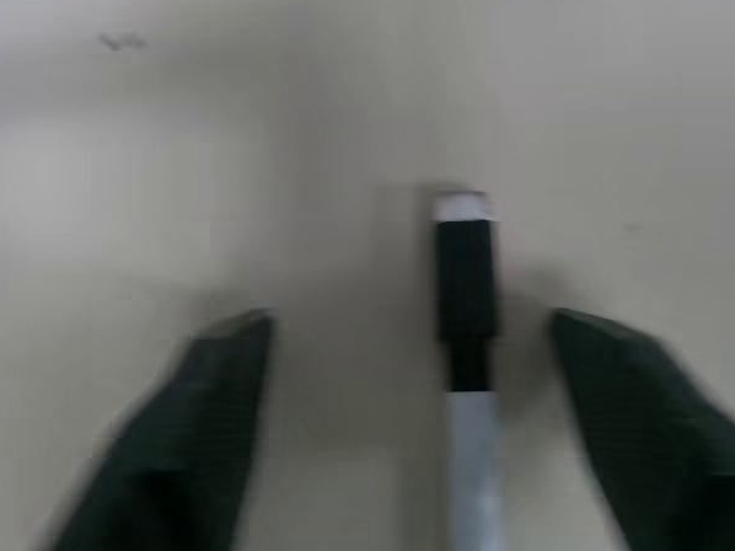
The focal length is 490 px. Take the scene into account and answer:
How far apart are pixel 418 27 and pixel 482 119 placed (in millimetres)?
28

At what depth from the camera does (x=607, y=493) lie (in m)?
0.077

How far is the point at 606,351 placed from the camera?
0.259 ft

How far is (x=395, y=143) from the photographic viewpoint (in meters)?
0.109

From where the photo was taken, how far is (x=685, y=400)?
0.066m

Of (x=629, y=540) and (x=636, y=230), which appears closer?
(x=629, y=540)

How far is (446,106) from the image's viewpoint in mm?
110

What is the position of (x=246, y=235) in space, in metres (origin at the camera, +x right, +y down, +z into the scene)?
(-0.026, -0.009, 0.105)

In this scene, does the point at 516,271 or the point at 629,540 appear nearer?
the point at 629,540

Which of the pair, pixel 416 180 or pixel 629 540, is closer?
pixel 629 540

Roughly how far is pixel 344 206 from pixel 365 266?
0.014m

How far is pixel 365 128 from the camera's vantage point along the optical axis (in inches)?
4.35

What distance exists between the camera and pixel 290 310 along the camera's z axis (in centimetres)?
10.2

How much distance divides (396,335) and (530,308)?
28mm

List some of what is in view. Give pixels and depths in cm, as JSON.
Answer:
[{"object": "white marker", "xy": [468, 392], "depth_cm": 9.2}]

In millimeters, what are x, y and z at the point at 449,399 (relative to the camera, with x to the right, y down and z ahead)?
(16, 24, 93)

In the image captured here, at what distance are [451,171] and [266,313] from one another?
0.050m

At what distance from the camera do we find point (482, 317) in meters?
0.094
